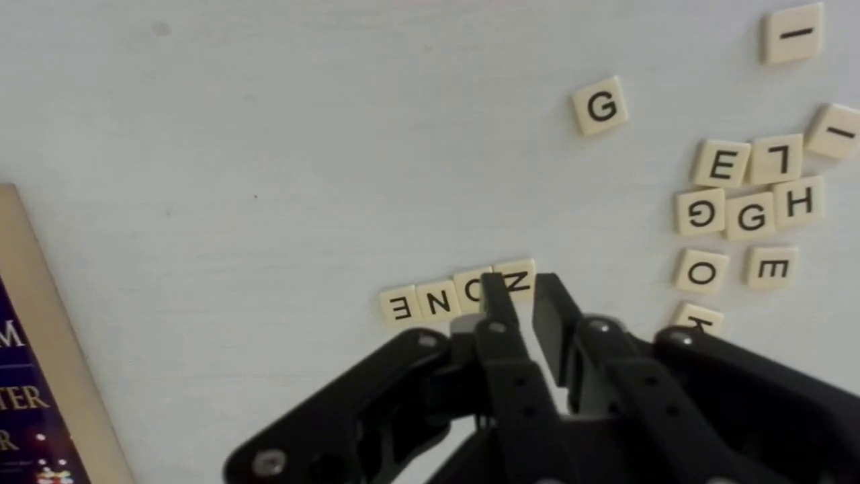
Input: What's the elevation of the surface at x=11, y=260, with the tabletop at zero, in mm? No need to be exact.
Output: 21
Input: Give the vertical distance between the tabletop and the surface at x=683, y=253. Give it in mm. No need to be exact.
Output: 0
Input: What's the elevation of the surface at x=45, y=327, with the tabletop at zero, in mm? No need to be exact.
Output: 19
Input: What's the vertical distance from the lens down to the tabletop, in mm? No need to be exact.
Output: 217
